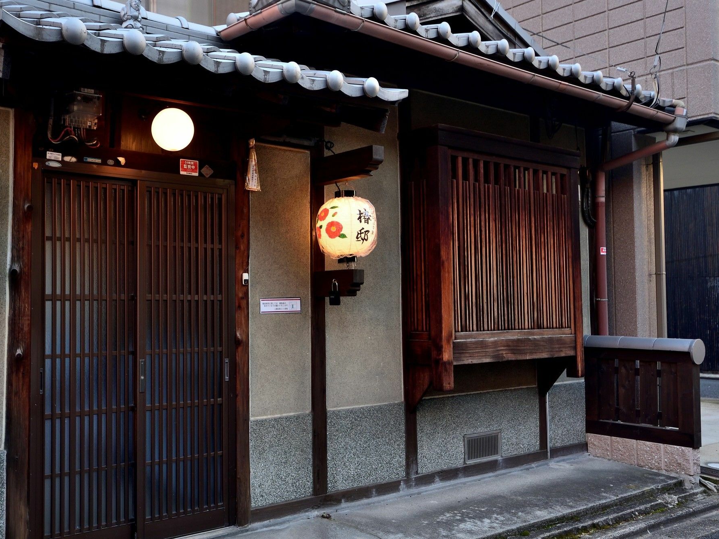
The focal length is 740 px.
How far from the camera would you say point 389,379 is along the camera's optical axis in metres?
7.78

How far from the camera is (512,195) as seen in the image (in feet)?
27.1

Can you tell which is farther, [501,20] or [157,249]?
[501,20]

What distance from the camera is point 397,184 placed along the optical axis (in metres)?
7.98

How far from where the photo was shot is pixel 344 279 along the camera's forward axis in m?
6.88

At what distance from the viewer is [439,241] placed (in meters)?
7.45

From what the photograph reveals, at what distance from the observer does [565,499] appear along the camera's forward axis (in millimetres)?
7548

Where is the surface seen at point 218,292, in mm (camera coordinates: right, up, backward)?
(-1241, -200, -6575)

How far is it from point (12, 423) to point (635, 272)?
8.06 m

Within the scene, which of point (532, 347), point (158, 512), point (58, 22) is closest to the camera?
point (58, 22)

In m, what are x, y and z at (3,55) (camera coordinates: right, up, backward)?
(-2.18, 1.31, -4.59)

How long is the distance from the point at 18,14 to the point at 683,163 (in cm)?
1072

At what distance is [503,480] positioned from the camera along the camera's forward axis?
8.37m

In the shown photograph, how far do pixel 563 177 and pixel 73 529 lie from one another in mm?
6363

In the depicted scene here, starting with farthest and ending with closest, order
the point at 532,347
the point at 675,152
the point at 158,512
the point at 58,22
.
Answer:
the point at 675,152
the point at 532,347
the point at 158,512
the point at 58,22

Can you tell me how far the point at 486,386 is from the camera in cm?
866

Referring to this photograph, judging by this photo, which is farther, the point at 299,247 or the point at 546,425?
the point at 546,425

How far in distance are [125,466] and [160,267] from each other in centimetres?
164

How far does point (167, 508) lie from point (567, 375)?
198 inches

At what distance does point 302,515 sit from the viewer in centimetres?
696

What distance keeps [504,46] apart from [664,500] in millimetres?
5056

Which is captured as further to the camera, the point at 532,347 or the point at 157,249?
the point at 532,347

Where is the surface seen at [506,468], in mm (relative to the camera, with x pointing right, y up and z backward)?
(1755, -2377, -8796)
